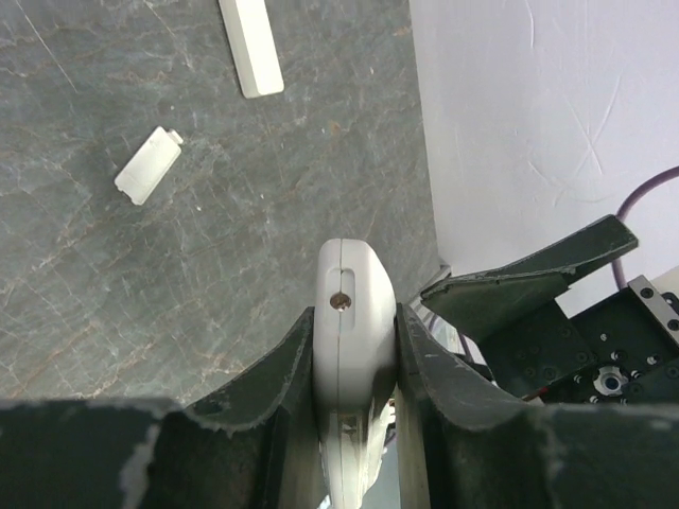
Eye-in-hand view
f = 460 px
- Give the depth of the spot at pixel (192, 323) relative to the camera.
(A) 9.2 centimetres (B) 35.9 centimetres (C) 18.1 centimetres
- B
- Give the depth of the spot at pixel (124, 472) relative to the camera.
(A) 0.9 centimetres (B) 1.7 centimetres (C) 3.2 centimetres (D) 0.5 centimetres
- C
- Give the depth of the spot at pixel (289, 290) relative to the camera.
(A) 45.3 centimetres (B) 22.2 centimetres (C) 5.3 centimetres (D) 10.9 centimetres
- A
- Give the depth of the spot at pixel (74, 335) relative to the camera.
(A) 13.7 centimetres (B) 28.6 centimetres (C) 6.5 centimetres
- B
- Give the depth of the spot at pixel (122, 76) relative to the camera.
(A) 316.3 centimetres (B) 145.5 centimetres (C) 30.8 centimetres (D) 66.9 centimetres
- C
- Give the depth of the spot at pixel (243, 56) relative to the camera.
(A) 38.0 centimetres (B) 20.0 centimetres
- A
